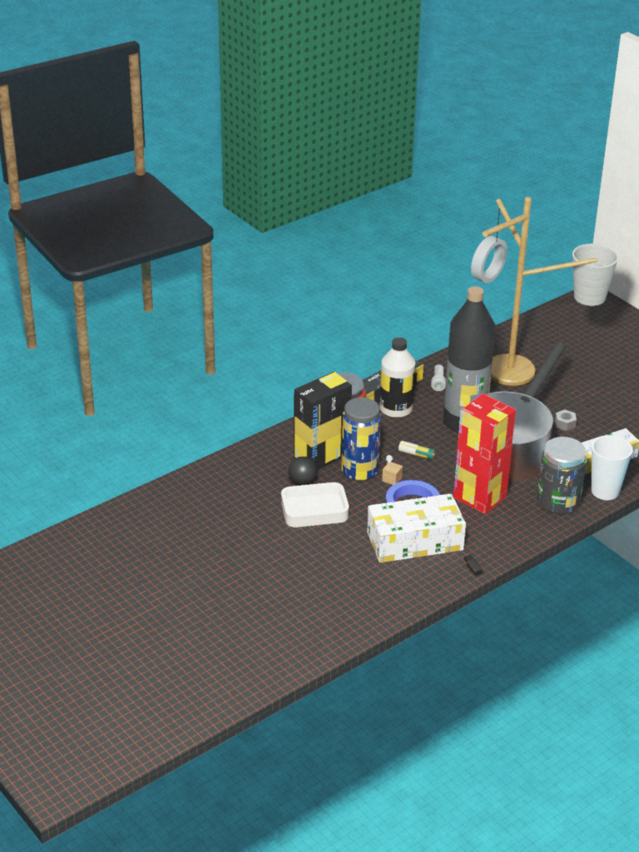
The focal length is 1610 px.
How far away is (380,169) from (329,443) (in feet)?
8.110

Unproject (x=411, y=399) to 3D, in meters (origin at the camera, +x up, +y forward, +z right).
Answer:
(0.053, 3.278, 0.187)

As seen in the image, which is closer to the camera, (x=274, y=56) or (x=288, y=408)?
(x=288, y=408)

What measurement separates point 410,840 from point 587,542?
41.13 inches

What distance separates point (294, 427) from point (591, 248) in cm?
73.2

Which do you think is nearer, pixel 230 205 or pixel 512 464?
pixel 512 464

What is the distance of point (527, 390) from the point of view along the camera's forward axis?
3.199 m

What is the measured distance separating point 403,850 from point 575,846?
35.2 cm

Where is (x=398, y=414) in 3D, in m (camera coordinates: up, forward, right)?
(0.023, 3.280, 0.160)

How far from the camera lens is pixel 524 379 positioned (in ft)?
11.063

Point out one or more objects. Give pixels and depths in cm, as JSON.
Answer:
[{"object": "box", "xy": [416, 527], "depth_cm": 290.9}]

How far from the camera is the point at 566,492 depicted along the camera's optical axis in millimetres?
3009

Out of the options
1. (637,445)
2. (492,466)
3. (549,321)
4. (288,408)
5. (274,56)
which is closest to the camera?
(492,466)

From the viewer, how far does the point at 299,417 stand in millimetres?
3088

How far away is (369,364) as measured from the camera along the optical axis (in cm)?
464.0

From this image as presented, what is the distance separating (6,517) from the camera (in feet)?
13.396

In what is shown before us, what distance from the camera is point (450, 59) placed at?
6305 mm

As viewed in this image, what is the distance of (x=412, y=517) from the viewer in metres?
2.933
